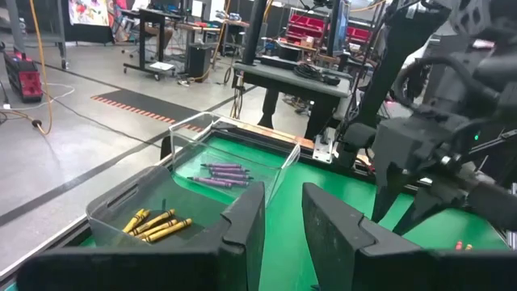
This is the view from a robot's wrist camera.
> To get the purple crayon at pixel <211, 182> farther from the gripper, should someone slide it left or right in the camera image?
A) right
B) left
B)
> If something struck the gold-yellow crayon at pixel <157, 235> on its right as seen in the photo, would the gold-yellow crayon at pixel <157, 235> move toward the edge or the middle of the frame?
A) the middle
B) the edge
B)
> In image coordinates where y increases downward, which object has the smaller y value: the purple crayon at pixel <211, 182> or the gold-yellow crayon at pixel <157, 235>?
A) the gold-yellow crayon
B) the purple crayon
B)
